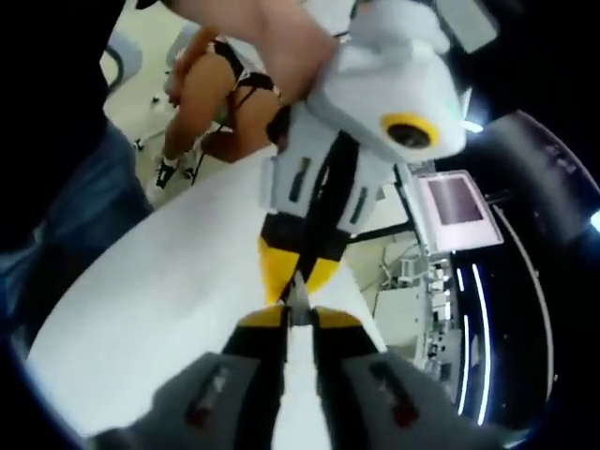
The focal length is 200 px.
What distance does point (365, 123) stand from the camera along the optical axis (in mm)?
80

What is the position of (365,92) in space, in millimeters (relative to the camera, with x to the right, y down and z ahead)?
(26, -52, 62)

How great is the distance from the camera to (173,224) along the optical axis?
0.530 feet

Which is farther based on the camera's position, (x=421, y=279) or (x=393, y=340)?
(x=421, y=279)

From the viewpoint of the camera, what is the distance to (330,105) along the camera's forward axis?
0.260 feet

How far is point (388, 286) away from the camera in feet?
9.26

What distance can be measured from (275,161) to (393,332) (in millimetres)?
2734

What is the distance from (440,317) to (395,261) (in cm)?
198.7

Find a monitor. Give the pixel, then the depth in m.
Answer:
(455,204), 0.465 m

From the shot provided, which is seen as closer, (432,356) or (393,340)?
(393,340)

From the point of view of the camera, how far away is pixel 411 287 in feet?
8.27

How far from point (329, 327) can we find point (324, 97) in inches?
4.23

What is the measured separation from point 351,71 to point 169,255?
0.19 metres

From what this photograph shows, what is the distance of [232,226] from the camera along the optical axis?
21.8cm

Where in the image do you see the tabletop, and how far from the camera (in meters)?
(159, 291), 0.135 meters

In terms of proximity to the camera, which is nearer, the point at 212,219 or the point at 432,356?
the point at 212,219

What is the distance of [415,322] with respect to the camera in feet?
6.55

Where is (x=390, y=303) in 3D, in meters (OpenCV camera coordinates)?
(1.302, 1.150, 2.433)

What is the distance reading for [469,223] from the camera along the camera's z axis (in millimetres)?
404
